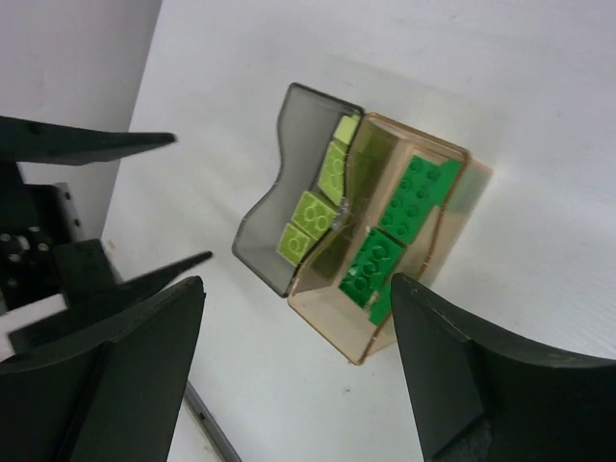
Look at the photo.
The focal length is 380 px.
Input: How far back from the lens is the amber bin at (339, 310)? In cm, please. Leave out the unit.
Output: 32.2
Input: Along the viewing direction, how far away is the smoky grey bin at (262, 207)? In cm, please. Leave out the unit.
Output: 34.7
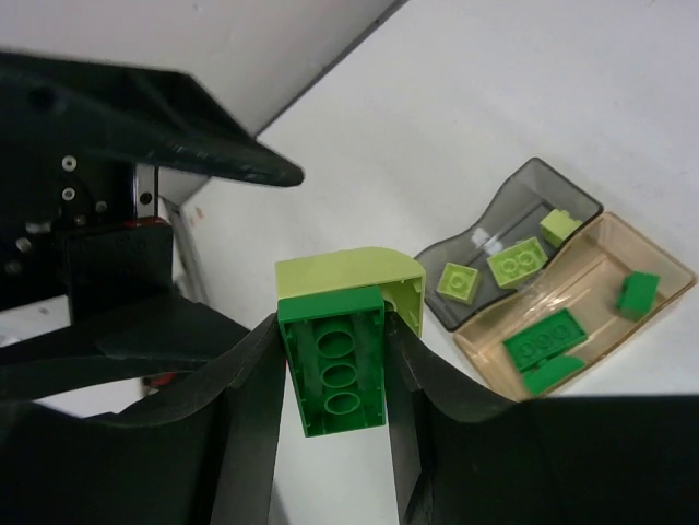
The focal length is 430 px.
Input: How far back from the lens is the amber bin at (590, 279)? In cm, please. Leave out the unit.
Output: 38.1
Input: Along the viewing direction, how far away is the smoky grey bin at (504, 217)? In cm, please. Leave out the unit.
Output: 42.6
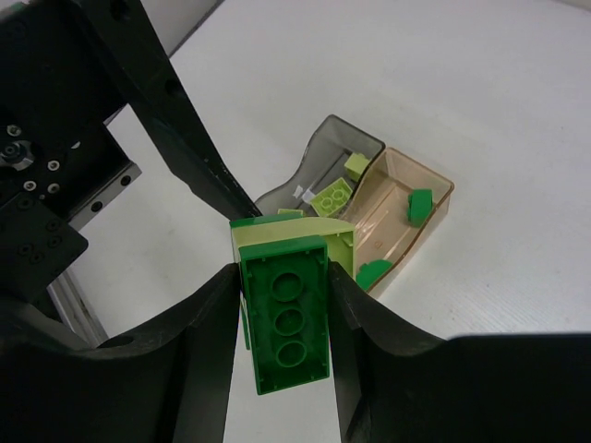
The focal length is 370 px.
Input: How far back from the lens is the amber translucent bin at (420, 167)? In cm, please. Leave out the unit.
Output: 35.1
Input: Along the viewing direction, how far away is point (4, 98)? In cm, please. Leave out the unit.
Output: 12.8
